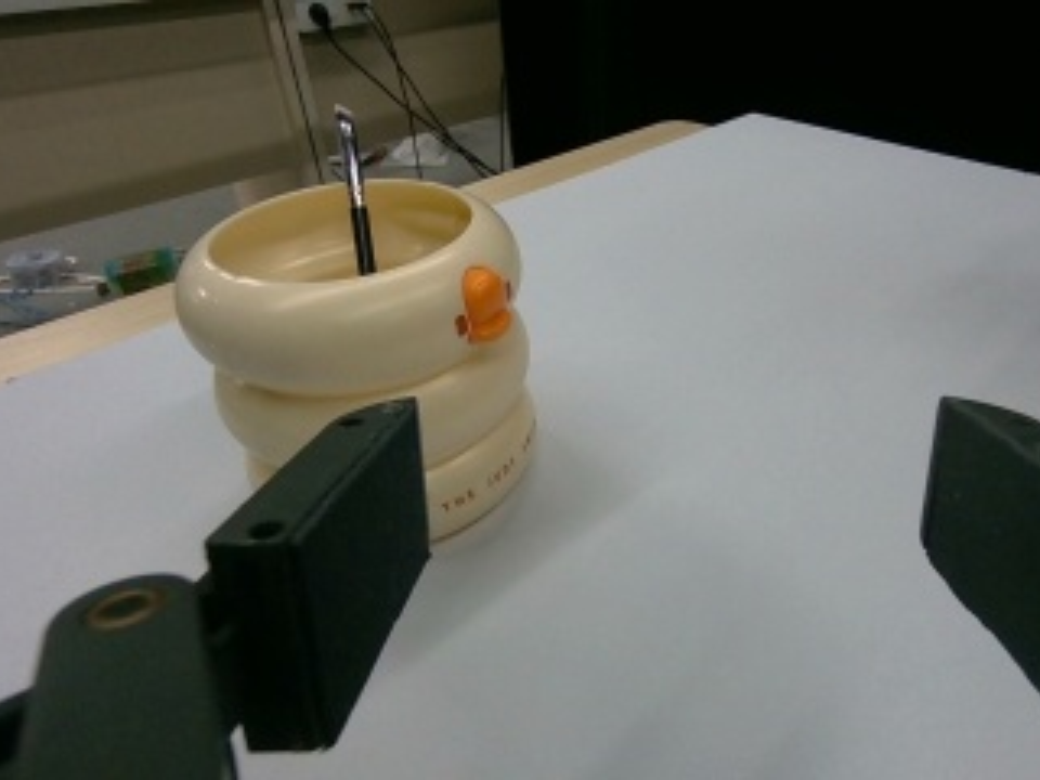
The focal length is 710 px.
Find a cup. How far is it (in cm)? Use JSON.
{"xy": [362, 349], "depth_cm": 18.8}
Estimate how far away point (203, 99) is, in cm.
141.1
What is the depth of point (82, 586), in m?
0.228
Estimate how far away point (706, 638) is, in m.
0.212
